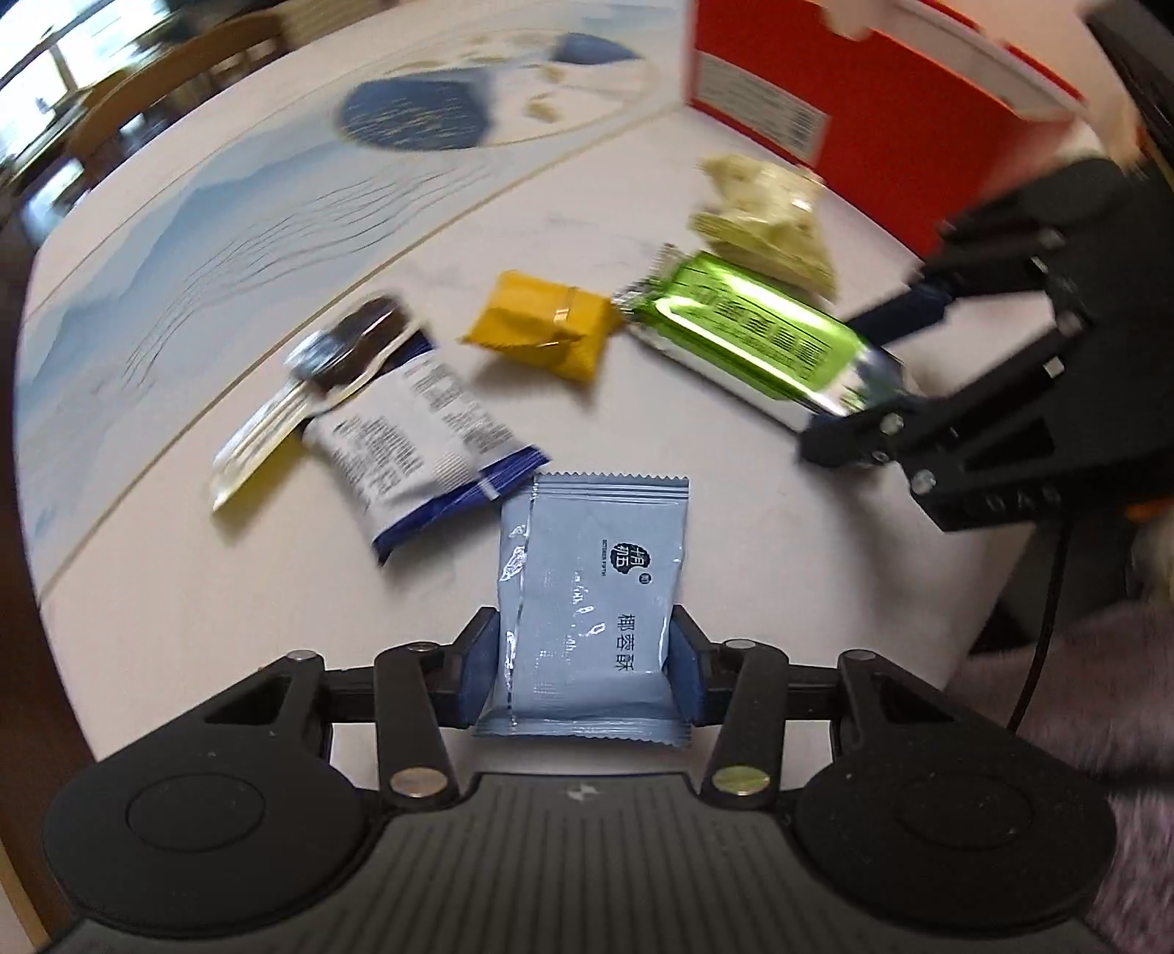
Operator: Direction in the image for moving the red cardboard box near <919, 117> to the yellow snack packet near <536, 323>? Answer up or down.
Robot: down
Operator: Is the yellow snack packet narrow enough for a parallel gripper with a 29 millimeters stroke? Answer yes or no.
Robot: no
Operator: In this photo, with respect to the yellow snack packet, does the red cardboard box near <919, 117> appear left or right?
Robot: right
